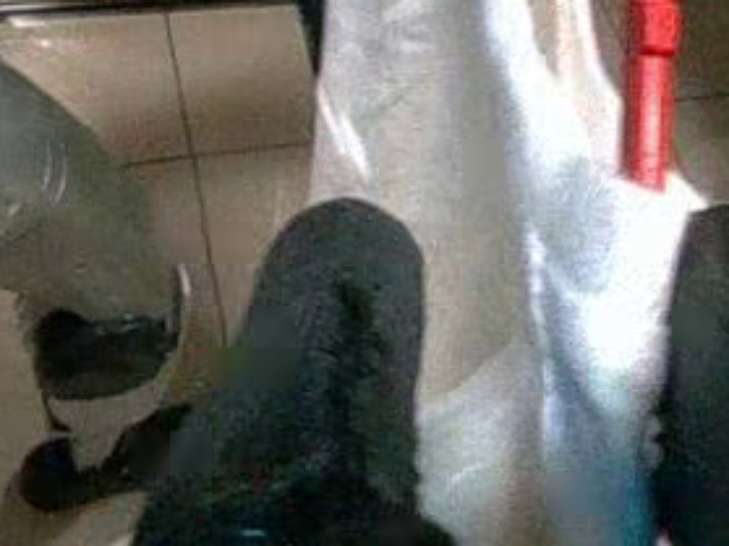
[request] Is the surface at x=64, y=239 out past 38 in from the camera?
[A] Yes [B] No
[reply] [B]
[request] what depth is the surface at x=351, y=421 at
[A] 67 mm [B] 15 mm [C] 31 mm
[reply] [A]
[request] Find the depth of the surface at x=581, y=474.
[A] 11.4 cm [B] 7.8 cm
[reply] [B]
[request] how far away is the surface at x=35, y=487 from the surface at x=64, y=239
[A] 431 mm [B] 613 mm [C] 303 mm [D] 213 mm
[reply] [A]
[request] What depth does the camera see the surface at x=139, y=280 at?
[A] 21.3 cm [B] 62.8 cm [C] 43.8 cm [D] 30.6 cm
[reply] [B]
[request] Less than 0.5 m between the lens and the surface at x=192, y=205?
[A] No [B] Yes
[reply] [A]
